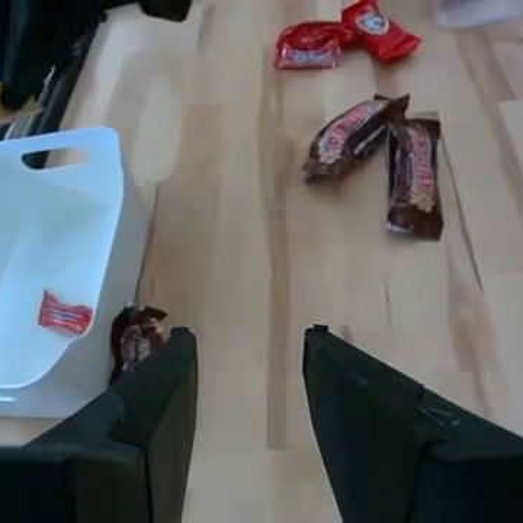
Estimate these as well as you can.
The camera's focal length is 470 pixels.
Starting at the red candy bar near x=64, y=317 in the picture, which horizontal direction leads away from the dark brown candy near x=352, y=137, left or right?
Left.
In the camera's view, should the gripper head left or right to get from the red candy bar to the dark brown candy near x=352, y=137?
Right.
